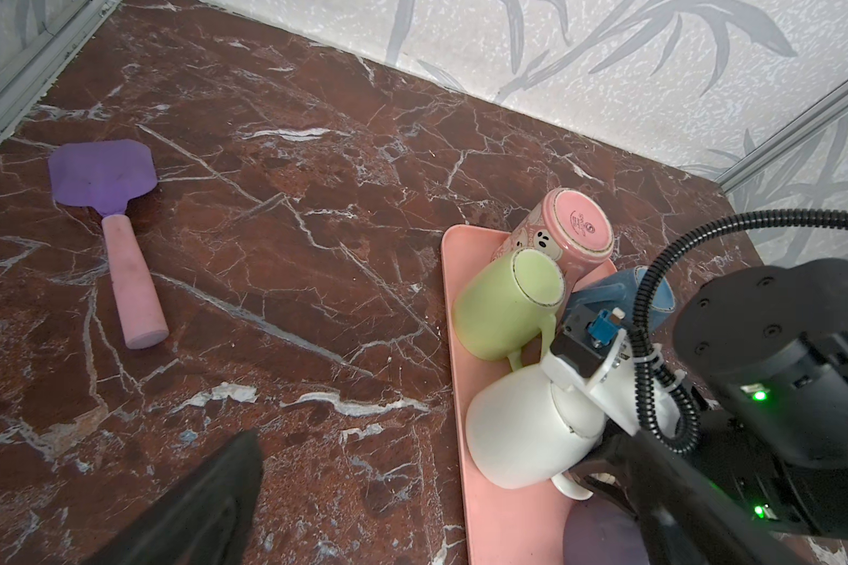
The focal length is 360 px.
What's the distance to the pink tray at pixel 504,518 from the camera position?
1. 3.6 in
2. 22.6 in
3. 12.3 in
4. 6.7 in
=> 3.
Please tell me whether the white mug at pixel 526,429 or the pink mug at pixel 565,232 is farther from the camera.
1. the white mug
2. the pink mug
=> 2.
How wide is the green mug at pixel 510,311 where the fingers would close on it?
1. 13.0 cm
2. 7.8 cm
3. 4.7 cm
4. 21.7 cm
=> 2.
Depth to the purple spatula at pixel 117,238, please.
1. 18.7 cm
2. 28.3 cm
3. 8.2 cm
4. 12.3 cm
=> 2.
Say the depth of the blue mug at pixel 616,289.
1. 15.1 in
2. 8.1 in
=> 1.
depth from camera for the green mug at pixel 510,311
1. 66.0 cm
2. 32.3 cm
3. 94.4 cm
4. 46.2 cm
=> 2.
